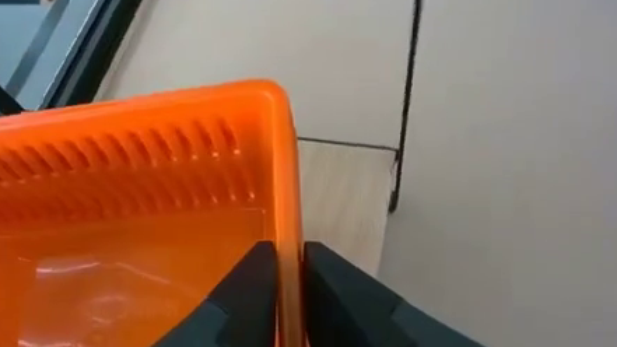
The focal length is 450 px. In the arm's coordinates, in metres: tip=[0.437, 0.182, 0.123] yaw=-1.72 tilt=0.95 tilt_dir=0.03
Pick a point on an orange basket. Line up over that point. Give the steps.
Orange basket: at (63, 248)
Spot straight below the gripper: (290, 261)
Error right in the picture ~ -0.090 m
Error up in the picture ~ 0.028 m
Picture right, in the arm's axes = (cos(yaw), sin(yaw)) = (cos(-1.72), sin(-1.72)) = (-0.149, -0.989)
Picture up, in the arm's axes = (-sin(yaw), cos(yaw)) = (0.989, -0.149)
Move = error right * picture right + error up * picture up = -0.090 * (-0.149, -0.989) + 0.028 * (0.989, -0.149) = (0.041, 0.085) m
Target = tip + move = (0.437, 0.182) + (0.041, 0.085) = (0.478, 0.267) m
Distance to move = sqrt(0.041**2 + 0.085**2) = 0.094 m
Lined up before moving (within 0.02 m)? 0.094 >= 0.02, so no
